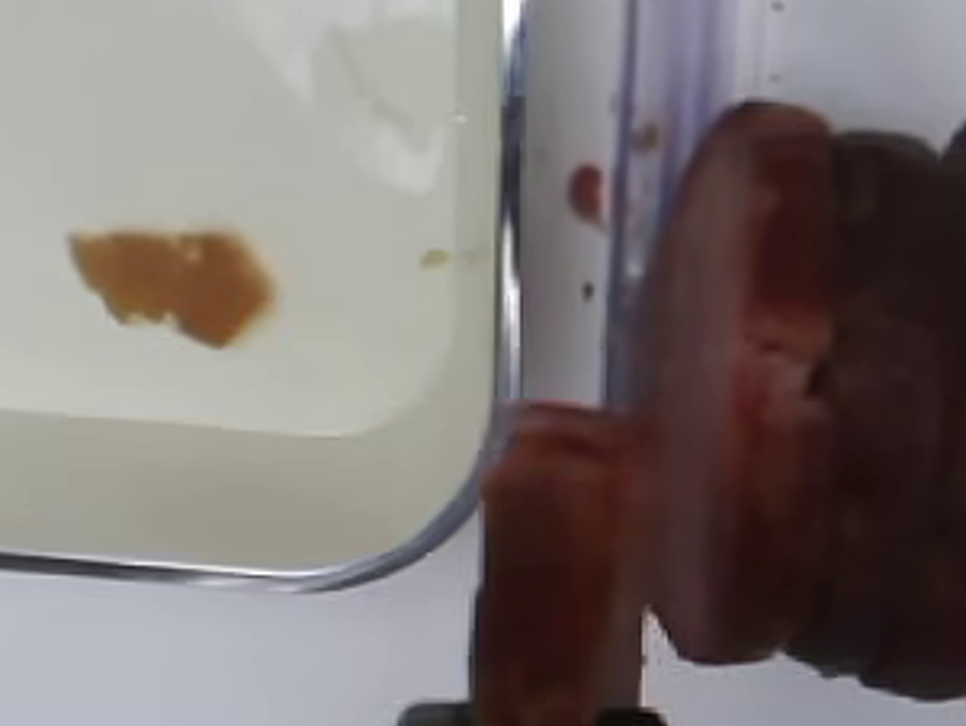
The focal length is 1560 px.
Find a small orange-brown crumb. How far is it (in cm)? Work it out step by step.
Location: (197, 281)
Edge pixels: (94, 289), (274, 289)
Size in the image = 274 - 94 = 180 px
Actual size ≈ 2.4 cm
Distance from the camera = focal length × actual size / size in the image = 1560 × 2.4 / 180 = 20.8 cm
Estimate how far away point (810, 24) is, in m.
0.186
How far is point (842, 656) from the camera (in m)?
0.161
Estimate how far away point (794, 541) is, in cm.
14.7
